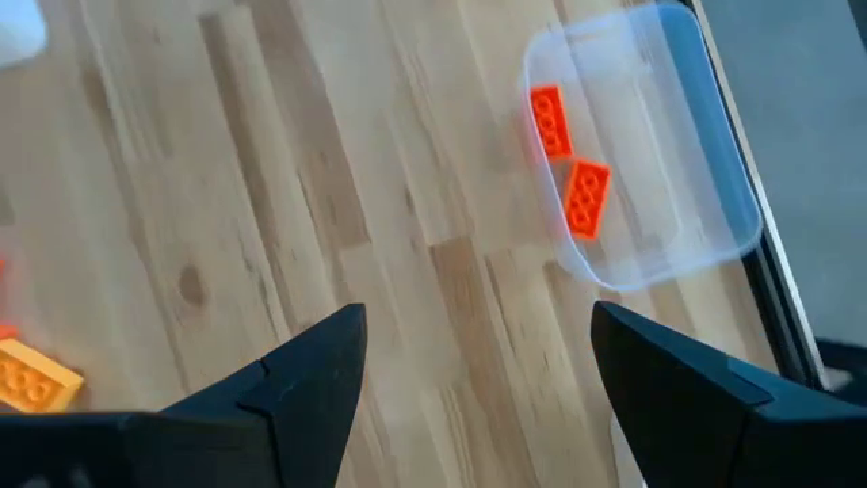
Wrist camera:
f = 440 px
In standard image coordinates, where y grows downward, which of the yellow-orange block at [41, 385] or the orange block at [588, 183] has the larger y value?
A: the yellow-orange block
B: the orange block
A: the yellow-orange block
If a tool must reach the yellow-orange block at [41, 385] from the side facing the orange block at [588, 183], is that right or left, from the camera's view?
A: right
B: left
A: right
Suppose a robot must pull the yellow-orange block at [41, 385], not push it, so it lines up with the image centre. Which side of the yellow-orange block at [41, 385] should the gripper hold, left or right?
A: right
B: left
A: right
